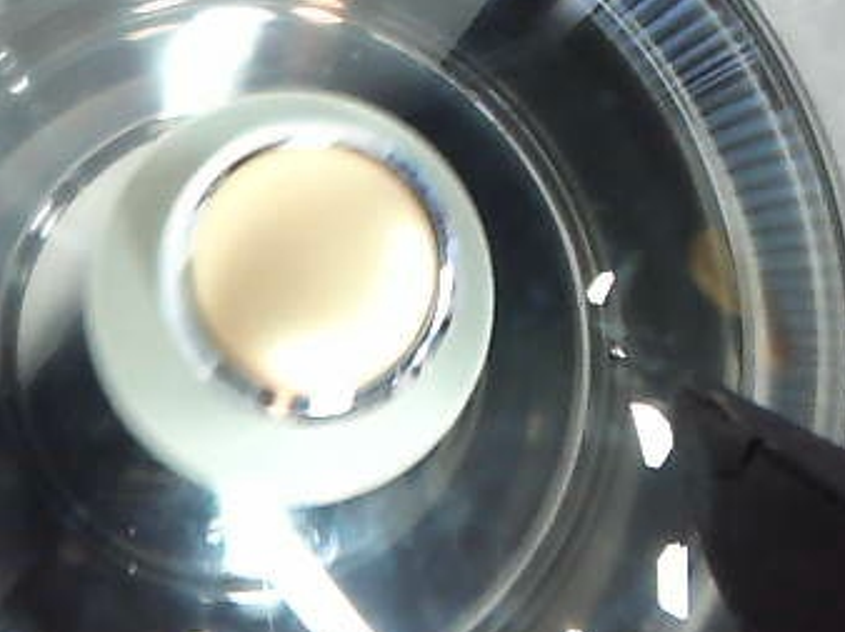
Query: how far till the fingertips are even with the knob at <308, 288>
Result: 1.7 in.
